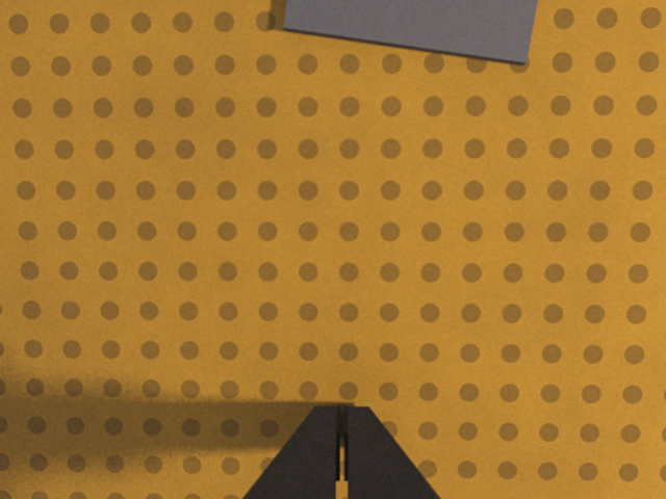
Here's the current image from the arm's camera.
Pixel (239, 6) sits 0.129 m from the camera.
As the crow flies, pixel (239, 6) to pixel (664, 132) is 0.115 m.
As far as I can tell, pixel (114, 73) is 0.131 m from the camera.
Pixel (664, 132) has a depth from the camera of 0.128 m.
Measured from the camera, pixel (98, 71) is 0.131 m away.
The photo places pixel (18, 0) at a depth of 0.130 m.
